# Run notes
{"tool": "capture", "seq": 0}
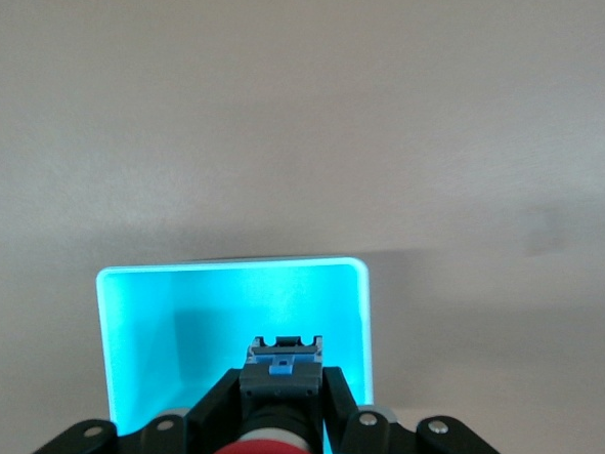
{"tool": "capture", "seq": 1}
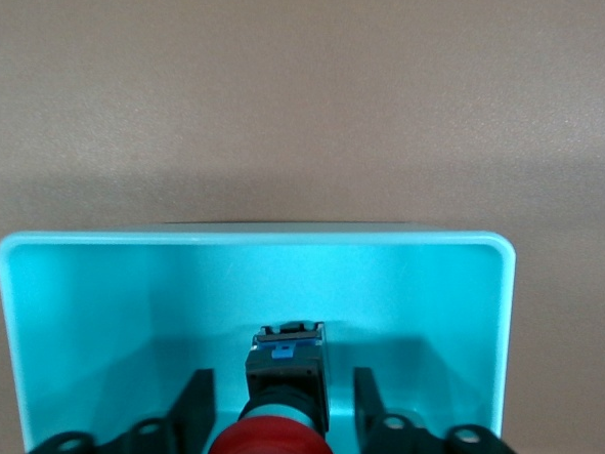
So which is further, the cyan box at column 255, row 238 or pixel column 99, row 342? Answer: pixel column 99, row 342
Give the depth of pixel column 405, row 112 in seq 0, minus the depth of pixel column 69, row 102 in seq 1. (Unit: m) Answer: 0.080 m
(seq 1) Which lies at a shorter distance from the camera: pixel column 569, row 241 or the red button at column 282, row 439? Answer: the red button at column 282, row 439
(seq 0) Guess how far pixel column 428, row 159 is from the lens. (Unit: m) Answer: 0.257 m
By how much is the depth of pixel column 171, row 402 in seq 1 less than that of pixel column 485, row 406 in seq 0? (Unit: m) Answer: 0.071 m
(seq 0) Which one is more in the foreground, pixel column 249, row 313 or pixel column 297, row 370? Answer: pixel column 297, row 370
